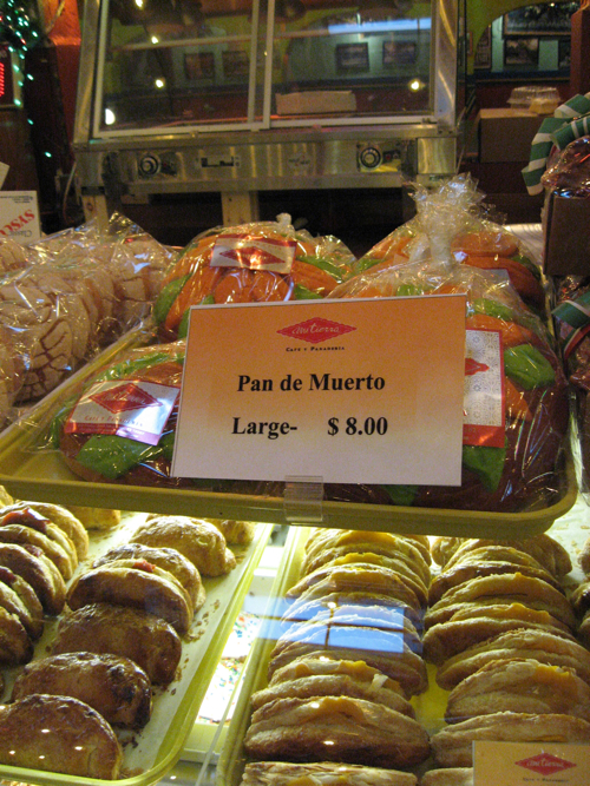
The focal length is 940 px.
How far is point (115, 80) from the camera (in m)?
2.223
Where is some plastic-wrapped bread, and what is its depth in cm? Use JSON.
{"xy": [248, 271], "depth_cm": 94.2}
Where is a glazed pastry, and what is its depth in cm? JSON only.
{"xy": [336, 727], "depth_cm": 74.4}
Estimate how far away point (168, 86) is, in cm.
237.1
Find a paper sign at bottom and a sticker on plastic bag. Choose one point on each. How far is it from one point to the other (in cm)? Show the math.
Paper sign at bottom: pixel (323, 391), depth ≈ 71.6 cm
Sticker on plastic bag: pixel (484, 389), depth ≈ 71.2 cm
Difference across the image ≈ 12.1 cm
Depth difference = 71.6 − 71.2 = 0.4 cm
Total distance = √(difference across the image² + depth difference²) = √(12.1² + 0.4²) = 12.1 cm
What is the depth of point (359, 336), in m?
0.727
